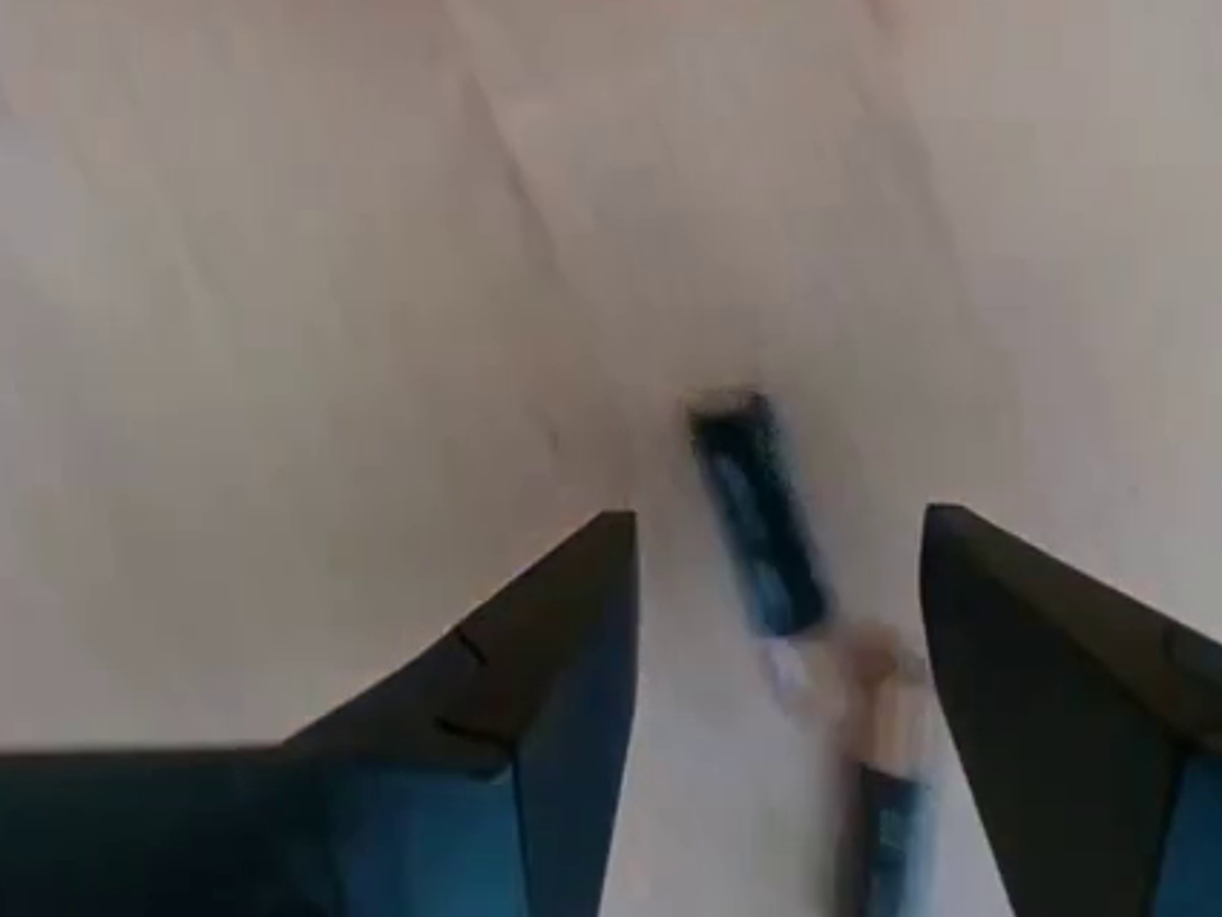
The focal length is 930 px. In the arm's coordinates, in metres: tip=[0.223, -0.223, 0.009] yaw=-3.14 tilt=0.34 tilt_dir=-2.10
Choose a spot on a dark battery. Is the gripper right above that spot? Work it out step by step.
Dark battery: pixel (754, 504)
Spot straight below the gripper: (760, 541)
Offset right in the image ≈ -0.001 m
Offset up in the image ≈ 0.005 m
Image right, in the arm's axes = (cos(yaw), sin(yaw)) = (cos(-3.14), sin(-3.14)) = (-1.000, -0.002)
Image up, in the arm's axes = (-sin(yaw), cos(yaw)) = (0.002, -1.000)
Move = offset right × image right + offset up × image up = -0.001 × (-1.000, -0.002) + 0.005 × (0.002, -1.000) = (0.001, -0.005) m
Goal = tip + move = (0.223, -0.223) + (0.001, -0.005) = (0.224, -0.228) m
Distance to move = √(0.001² + (-0.005)²) = 0.005 m
Lined up (within 0.02 m)? 0.005 < 0.02, so yes
